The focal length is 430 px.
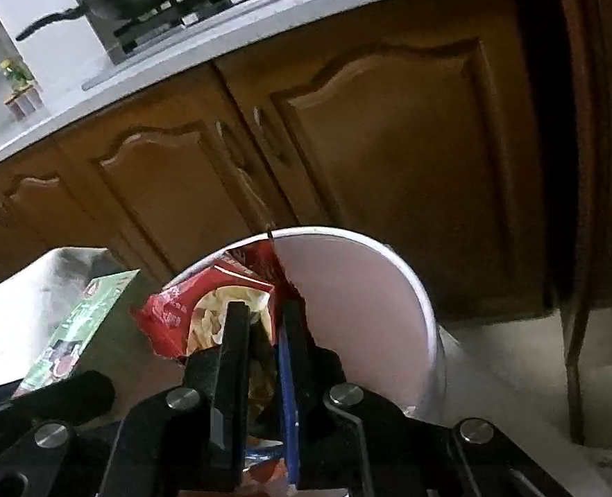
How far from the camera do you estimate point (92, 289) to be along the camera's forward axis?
0.620 ft

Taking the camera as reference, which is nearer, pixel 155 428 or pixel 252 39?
pixel 155 428

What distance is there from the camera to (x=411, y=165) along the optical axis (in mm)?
658

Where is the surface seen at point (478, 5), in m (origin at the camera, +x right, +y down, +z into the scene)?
(0.233, -0.302, 0.454)

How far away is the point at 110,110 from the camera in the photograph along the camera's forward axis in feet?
2.314

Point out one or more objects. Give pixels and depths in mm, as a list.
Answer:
- crumpled red snack wrapper (206,310): 133 mm
- carton (82,330): 164 mm

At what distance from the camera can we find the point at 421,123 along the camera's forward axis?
0.601m

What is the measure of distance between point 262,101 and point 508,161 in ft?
1.315

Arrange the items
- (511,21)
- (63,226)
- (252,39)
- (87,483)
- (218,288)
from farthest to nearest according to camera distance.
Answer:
(63,226)
(252,39)
(511,21)
(218,288)
(87,483)

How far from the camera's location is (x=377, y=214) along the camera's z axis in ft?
2.457

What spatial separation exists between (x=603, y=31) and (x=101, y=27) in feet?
3.607

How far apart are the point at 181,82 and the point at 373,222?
412 millimetres

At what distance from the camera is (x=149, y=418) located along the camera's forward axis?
0.237 ft

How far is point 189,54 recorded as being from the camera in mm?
579

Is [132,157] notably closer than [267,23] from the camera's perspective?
No

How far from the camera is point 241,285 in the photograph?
13.2cm

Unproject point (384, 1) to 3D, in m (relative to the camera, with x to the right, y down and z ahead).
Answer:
(0.111, -0.317, 0.482)

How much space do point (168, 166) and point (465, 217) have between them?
1.816 ft
